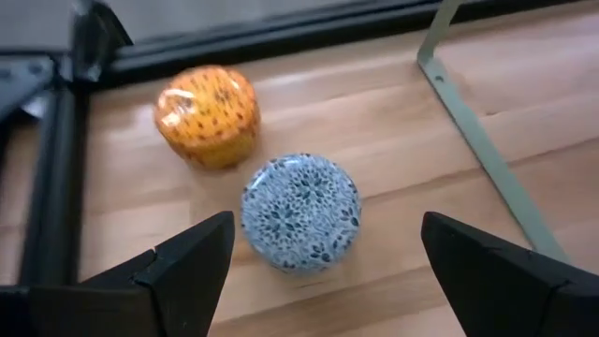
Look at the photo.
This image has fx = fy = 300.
Distance, please: fingertips to the orange cup at (x=207, y=114).

My estimate: 10.8cm.

